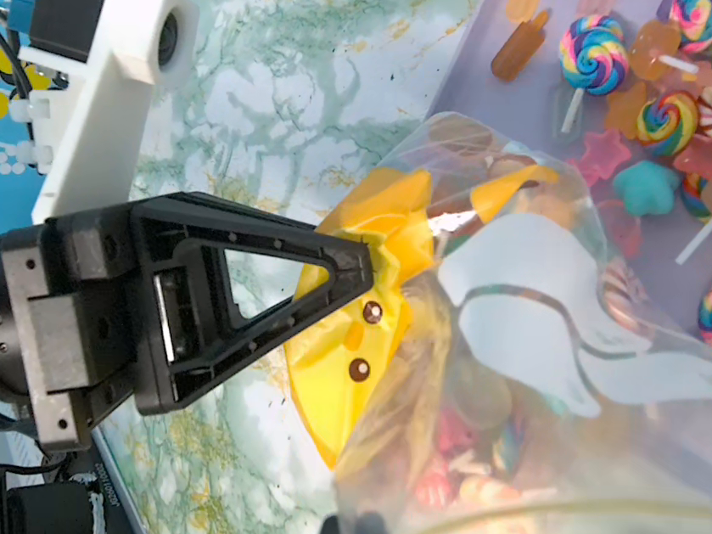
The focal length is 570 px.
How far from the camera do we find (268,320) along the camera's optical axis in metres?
0.200

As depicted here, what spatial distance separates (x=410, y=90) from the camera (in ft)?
1.060

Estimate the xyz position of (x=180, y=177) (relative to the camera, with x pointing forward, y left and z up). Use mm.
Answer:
(465, 146, 71)

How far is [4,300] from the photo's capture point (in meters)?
0.194

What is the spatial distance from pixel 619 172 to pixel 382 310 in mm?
117

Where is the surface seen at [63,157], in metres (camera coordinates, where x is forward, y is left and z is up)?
(0.180, 0.096, 0.034)

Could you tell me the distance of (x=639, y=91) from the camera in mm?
237

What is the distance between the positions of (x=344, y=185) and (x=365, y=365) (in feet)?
0.514

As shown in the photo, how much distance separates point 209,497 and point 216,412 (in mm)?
52

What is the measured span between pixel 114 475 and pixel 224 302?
0.334 metres

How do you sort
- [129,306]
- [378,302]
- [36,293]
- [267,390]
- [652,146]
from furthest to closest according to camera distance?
[267,390], [652,146], [378,302], [129,306], [36,293]

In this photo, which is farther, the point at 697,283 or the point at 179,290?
the point at 697,283

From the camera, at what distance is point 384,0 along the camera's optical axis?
34.6 cm

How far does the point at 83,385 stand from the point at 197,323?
43 millimetres

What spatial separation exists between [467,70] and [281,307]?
0.168 m

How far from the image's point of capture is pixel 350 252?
0.199 metres

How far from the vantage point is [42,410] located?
0.170m

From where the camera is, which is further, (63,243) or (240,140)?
(240,140)

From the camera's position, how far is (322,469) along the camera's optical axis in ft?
1.099

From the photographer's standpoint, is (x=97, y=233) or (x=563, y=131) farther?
(x=563, y=131)

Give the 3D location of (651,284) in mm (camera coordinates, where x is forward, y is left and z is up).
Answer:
(232, -116, -6)

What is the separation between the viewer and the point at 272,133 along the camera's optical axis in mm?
396

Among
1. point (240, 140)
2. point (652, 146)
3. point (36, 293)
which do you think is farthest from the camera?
point (240, 140)
